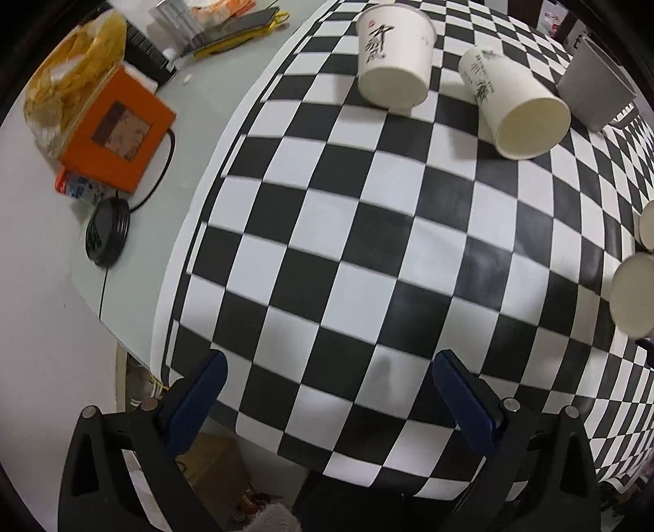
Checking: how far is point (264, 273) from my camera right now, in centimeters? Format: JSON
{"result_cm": 17.9}
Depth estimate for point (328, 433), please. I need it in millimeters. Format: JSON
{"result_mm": 158}
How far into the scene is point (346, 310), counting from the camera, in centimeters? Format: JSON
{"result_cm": 16.5}
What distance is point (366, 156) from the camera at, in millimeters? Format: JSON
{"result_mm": 174}
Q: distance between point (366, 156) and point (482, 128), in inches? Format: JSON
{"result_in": 4.4}
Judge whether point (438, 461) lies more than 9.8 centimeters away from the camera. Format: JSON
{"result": true}
